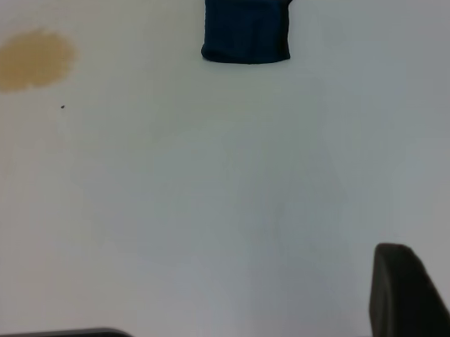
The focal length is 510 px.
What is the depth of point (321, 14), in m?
0.65
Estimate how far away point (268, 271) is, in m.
0.47
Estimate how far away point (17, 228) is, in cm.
49.9
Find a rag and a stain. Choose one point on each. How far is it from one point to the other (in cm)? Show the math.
Rag: at (246, 25), depth: about 63.2 cm
Stain: at (27, 60), depth: about 61.3 cm
Offset in the image plane: about 26.5 cm
Depth offset = 63.2 - 61.3 = 1.9 cm
Straight-line distance = sqrt(offset in the image plane^2 + depth offset^2) = sqrt(26.5^2 + 1.9^2) = 26.6 cm
